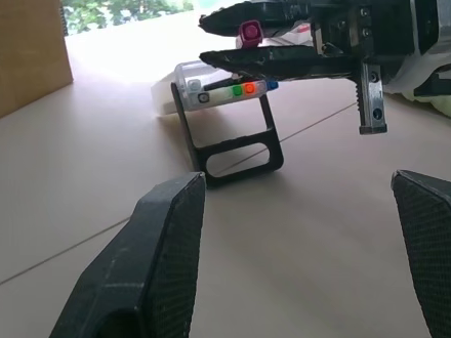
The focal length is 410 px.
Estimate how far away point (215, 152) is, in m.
0.336
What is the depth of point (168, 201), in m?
0.078
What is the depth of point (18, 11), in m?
0.394
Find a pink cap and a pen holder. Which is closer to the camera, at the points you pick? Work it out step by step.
Pink cap: at (247, 30), depth ≈ 21.9 cm
Pen holder: at (230, 119), depth ≈ 41.1 cm
Comparison: 21.9 < 41.1
Closer to the camera: pink cap
